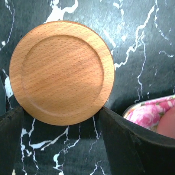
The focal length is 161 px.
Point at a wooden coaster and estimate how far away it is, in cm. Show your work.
Location: (62, 72)
Edge pixels: (25, 34), (98, 110)
Size in the image = sqrt((98 - 25)^2 + (110 - 34)^2) = 105 px
Real size: about 8.3 cm
Distance = focal length * real size / size in the image = 161 * 8.3 / 105 = 12.7 cm
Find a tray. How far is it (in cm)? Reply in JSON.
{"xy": [146, 110], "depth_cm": 15.0}
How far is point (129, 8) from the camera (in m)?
0.129
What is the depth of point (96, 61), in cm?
12.4
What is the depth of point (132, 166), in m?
0.082
